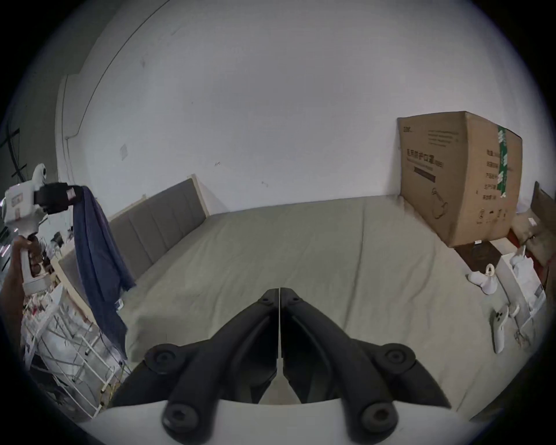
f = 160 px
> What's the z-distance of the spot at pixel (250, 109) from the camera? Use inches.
35.4 inches
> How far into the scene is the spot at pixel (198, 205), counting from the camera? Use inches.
49.3 inches
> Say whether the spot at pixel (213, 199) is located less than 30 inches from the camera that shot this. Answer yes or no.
no
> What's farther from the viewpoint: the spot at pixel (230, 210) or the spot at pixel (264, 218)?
the spot at pixel (230, 210)
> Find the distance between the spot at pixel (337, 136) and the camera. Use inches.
33.9 inches
